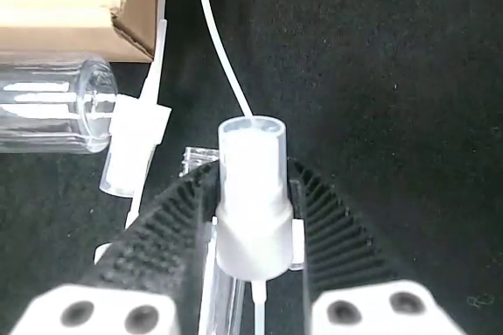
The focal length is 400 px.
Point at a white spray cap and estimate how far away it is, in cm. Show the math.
Location: (254, 212)
Opposite edges: (221, 198), (287, 198)
Size in pixels = 287 - 221 = 66 px
Physical size ≈ 2.0 cm
Depth = focal length · physical size / size in pixels = 400 · 2.0 / 66 = 12.1 cm
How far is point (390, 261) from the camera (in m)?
0.089
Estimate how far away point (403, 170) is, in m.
0.175
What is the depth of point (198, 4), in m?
0.183
